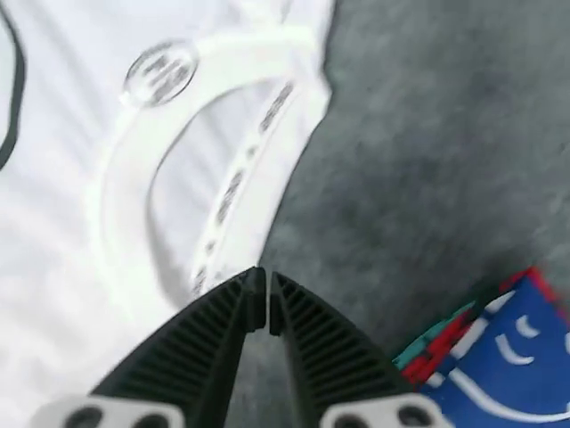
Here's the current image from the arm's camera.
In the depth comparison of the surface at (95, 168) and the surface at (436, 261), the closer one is the surface at (95, 168).
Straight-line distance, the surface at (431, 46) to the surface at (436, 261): 109 mm.
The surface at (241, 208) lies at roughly 192 mm from the camera.
